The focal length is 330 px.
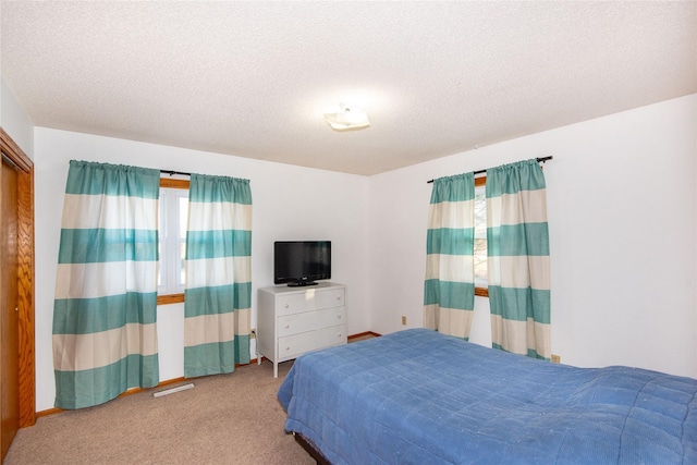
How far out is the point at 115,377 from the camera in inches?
117

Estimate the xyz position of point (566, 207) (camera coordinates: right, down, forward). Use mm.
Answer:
(1951, -224, 2932)

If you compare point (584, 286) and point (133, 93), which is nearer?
point (133, 93)

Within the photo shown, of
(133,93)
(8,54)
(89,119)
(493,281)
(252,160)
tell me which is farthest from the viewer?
(252,160)

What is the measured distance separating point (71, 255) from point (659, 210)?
4716 mm

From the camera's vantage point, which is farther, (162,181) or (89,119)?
(162,181)

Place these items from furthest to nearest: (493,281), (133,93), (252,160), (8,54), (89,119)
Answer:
(252,160) → (493,281) → (89,119) → (133,93) → (8,54)

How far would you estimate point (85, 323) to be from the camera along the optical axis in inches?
111

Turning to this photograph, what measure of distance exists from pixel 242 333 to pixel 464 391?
2.67 metres

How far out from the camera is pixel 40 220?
2797 mm

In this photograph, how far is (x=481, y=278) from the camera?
360cm

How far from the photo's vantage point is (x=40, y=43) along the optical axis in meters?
1.63

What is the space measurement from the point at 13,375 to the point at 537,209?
4498 millimetres

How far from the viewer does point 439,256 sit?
3.83 meters

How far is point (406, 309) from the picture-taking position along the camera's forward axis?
4.40 metres

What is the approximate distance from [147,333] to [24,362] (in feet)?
2.77

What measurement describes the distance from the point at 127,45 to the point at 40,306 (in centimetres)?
244

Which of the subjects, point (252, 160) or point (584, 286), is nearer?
point (584, 286)

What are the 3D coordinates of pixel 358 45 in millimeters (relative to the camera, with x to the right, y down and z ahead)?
(53, -955, 1673)

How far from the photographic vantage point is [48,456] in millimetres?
2246

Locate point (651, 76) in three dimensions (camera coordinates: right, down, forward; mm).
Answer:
(1892, -972, 2047)

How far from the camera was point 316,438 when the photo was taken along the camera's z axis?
6.24ft

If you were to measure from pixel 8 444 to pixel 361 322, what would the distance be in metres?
3.68
